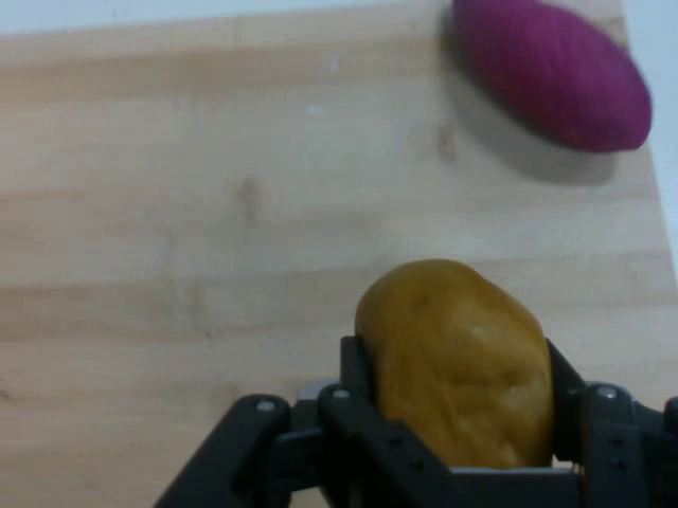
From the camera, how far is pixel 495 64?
0.301 metres

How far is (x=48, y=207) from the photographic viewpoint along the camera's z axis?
1.031ft

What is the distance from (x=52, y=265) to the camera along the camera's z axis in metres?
0.307

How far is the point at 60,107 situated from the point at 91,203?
0.056 m

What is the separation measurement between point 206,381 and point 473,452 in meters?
0.176

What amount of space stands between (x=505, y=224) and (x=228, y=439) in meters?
0.210

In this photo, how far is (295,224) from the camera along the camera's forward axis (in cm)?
30.4

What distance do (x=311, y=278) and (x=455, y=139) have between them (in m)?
0.097

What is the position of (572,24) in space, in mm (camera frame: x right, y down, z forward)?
(102, -100, 284)

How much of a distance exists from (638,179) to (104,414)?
0.870 ft

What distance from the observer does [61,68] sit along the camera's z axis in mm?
335

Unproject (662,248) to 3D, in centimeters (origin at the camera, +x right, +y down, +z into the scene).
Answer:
(14.5, -0.2, 29.0)

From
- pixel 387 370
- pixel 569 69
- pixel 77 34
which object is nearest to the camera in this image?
pixel 387 370

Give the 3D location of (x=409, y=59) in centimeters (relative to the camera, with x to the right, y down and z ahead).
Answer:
(3.5, -9.8, 32.4)

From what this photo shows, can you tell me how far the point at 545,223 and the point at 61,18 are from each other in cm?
27.1

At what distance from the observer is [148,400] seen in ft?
0.942

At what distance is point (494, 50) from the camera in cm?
29.8

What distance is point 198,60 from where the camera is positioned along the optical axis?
331mm

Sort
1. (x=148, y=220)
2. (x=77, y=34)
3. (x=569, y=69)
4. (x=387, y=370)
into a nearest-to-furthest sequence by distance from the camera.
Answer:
(x=387, y=370), (x=569, y=69), (x=148, y=220), (x=77, y=34)

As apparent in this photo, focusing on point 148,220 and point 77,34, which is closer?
point 148,220

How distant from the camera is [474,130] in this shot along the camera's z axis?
0.311 meters

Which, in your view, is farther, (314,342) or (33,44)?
(33,44)

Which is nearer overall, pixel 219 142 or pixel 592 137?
pixel 592 137
